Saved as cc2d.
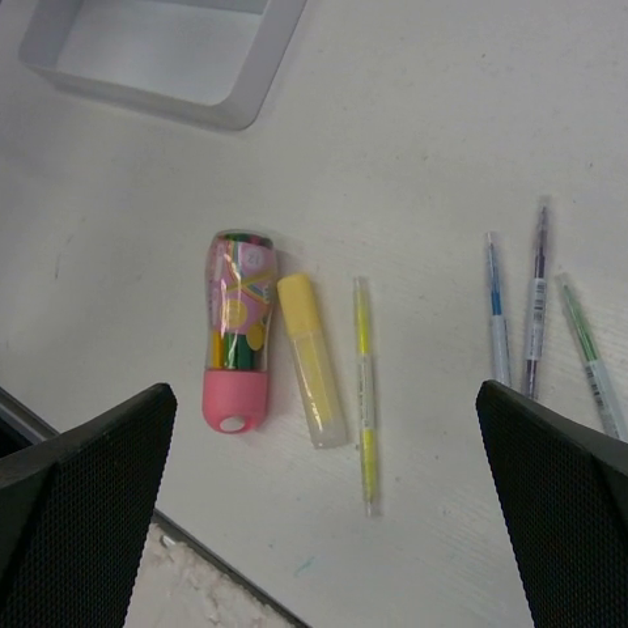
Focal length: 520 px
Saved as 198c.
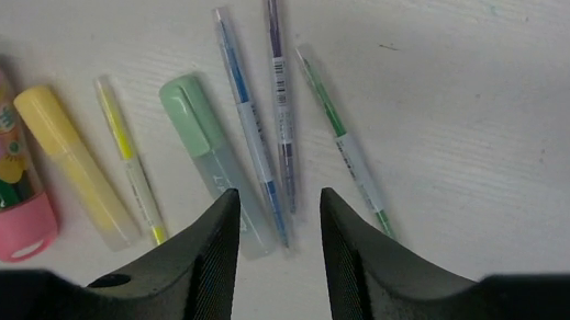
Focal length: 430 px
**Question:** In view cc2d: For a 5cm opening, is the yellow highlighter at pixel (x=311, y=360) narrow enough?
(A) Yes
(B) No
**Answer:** A

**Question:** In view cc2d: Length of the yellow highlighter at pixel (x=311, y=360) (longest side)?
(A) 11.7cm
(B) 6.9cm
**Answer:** A

